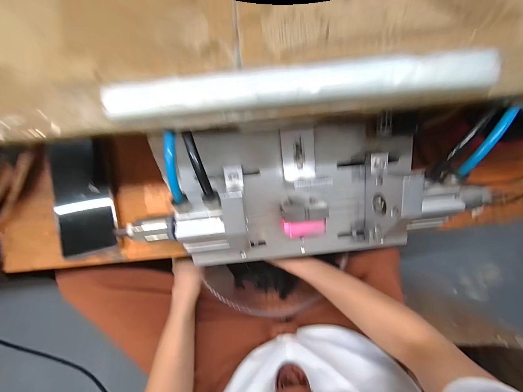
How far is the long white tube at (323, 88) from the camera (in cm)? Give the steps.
Endpoints: (102, 100), (499, 70)
True size ≈ 29.5 cm
Size in pixels = √((499 − 102)² + (100 − 70)²) = 398 px
Focal length ≈ 220 px
Depth = focal length × true size / size in pixels = 220 × 29.5 / 398 = 16.3 cm
